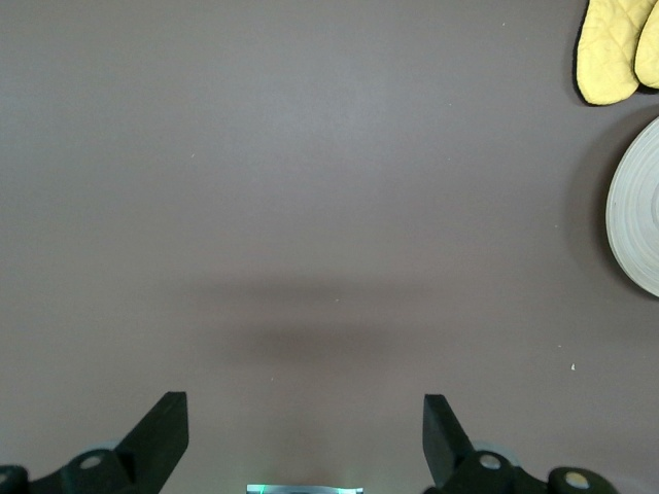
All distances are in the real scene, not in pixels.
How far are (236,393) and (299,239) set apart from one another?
26.7 centimetres

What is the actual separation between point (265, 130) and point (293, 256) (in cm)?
18.4

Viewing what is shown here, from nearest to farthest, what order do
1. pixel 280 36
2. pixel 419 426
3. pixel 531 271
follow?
pixel 280 36 < pixel 531 271 < pixel 419 426

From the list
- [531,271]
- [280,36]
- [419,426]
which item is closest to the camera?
[280,36]

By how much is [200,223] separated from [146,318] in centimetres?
17.0

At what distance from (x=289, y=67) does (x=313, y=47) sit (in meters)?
0.041

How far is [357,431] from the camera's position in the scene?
644 mm

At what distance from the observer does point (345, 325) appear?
2.006 ft

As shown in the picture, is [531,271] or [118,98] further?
[531,271]

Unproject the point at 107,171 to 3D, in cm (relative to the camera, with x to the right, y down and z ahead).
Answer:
(-32.1, -11.4, 56.4)

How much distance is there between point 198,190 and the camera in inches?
22.48

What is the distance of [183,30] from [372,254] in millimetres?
404

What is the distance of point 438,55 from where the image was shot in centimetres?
54.7

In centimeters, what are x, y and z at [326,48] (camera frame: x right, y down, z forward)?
(-0.8, -27.7, 54.3)

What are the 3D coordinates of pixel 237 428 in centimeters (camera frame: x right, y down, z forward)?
(-15.3, 28.5, 63.8)

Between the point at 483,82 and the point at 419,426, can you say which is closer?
the point at 483,82

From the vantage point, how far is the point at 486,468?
0.101 metres

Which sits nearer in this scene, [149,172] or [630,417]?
[149,172]

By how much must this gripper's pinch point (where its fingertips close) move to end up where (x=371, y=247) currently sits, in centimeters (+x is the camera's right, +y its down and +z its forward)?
(6.7, -6.8, 42.7)

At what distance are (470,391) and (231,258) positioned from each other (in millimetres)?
430

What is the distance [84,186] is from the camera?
0.567m

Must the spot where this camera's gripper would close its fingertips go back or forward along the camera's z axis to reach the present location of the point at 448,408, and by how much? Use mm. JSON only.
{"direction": "back", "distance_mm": 28}

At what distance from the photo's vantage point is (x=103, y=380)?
2.031ft

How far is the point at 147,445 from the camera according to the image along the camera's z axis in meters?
0.118

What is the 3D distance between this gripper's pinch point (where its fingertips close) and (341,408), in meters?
0.509

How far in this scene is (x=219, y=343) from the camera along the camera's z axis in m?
0.612

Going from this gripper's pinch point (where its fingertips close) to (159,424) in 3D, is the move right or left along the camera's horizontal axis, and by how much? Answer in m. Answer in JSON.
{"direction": "left", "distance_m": 0.045}
